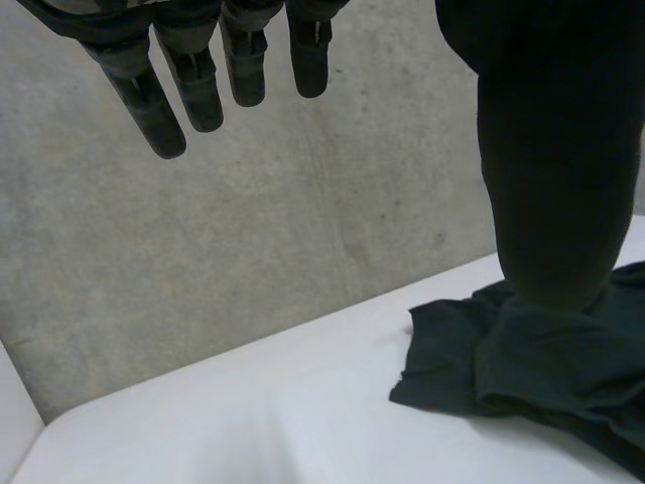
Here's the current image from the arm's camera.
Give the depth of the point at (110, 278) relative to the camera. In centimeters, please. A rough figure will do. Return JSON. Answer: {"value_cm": 64}
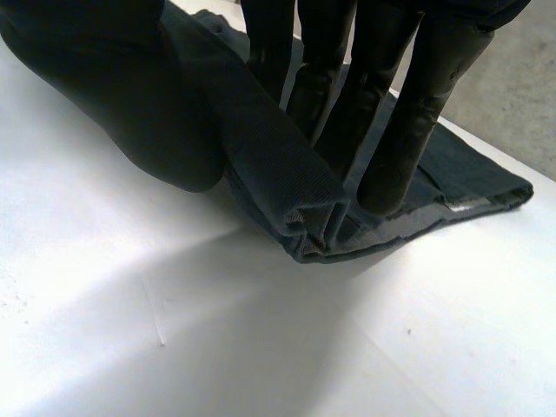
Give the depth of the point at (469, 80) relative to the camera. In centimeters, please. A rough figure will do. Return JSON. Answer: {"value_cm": 57}
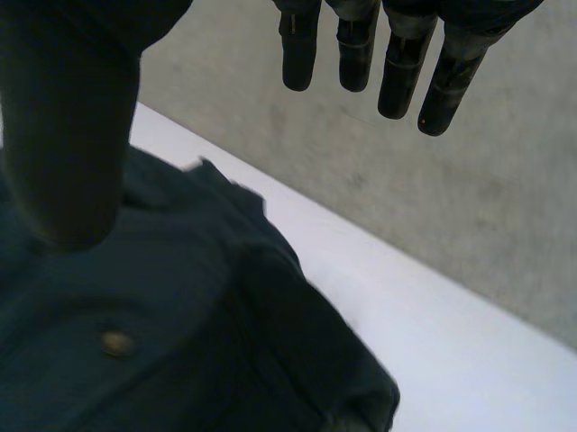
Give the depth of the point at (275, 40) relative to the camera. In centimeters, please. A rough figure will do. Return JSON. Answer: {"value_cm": 60}
